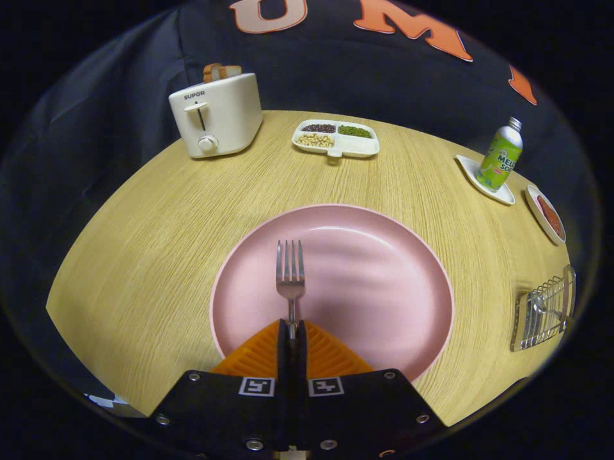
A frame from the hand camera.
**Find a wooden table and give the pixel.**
(147,255)

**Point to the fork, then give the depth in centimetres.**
(290,276), 17 cm

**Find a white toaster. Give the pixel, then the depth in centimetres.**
(216,115), 25 cm

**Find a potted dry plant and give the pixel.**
I can't tell, because I don't see any potted dry plant.

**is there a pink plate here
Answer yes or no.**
yes

